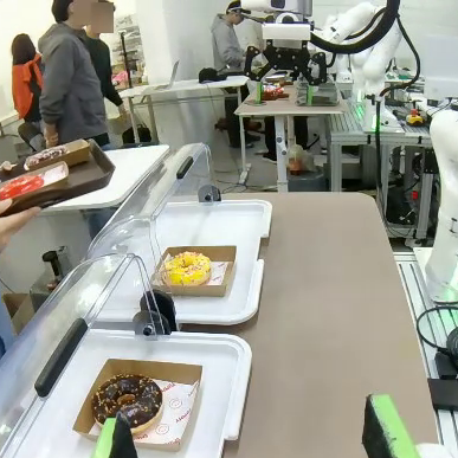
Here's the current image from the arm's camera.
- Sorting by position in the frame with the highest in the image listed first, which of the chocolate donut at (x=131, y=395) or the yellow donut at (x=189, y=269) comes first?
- The yellow donut.
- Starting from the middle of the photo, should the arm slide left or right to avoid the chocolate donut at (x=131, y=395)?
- Right.
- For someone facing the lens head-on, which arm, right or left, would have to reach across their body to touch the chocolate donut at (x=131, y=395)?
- Left.
